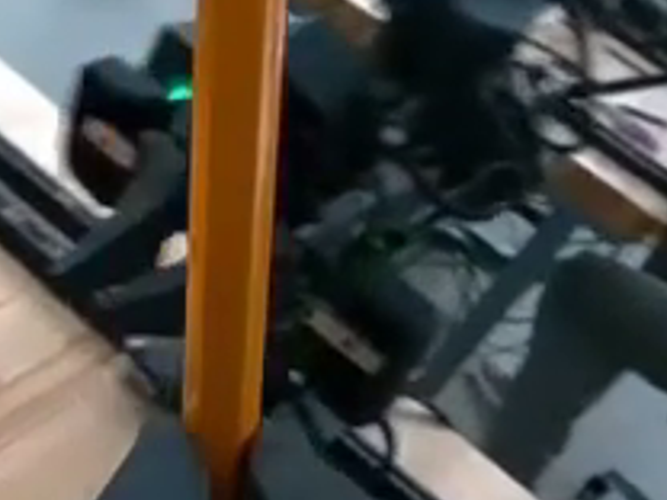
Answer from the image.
Seen from the camera, of the spot at pixel (591,421) and the orange pencil at pixel (238,68) the further one is the spot at pixel (591,421).
Depth comparison of the spot at pixel (123,20) and the spot at pixel (514,402): the farther is the spot at pixel (123,20).
